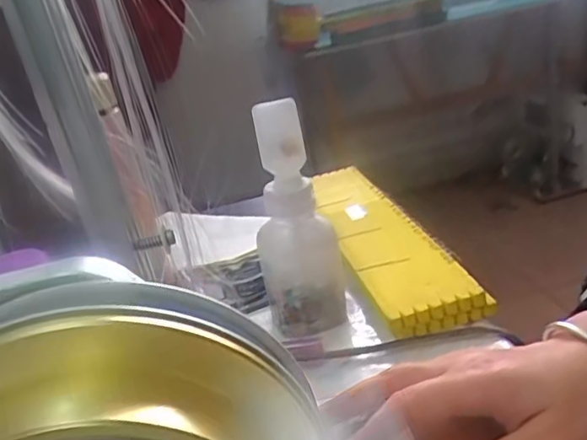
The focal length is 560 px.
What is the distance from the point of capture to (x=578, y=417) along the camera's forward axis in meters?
0.289

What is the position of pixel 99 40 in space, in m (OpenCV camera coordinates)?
(-0.132, -0.123, 0.385)

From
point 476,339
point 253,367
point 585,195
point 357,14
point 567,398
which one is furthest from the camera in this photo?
point 585,195

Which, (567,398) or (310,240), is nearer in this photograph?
(567,398)

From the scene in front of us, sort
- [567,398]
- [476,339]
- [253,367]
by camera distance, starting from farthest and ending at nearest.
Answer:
[476,339] > [567,398] > [253,367]

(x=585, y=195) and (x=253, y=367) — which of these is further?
(x=585, y=195)

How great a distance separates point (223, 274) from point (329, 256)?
135mm

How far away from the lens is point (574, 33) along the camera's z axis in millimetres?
1900

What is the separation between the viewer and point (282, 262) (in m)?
0.446

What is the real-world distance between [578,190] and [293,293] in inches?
78.76

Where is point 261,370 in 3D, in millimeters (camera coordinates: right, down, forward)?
(-8, 40, 150)

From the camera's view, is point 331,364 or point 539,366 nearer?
point 539,366

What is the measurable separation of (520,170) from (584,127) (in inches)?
10.90

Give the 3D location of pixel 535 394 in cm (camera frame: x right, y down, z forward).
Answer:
(12.5, 9.0, 29.1)

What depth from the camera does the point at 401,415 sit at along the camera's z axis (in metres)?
0.290

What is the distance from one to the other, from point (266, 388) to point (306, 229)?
0.293 meters

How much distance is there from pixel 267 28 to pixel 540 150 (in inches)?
44.13

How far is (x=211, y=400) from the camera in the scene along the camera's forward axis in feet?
0.477

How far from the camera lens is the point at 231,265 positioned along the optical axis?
554 mm

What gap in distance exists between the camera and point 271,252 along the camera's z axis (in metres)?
0.449

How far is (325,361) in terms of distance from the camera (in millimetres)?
421

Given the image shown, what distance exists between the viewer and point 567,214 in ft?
6.721

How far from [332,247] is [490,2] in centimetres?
156.9
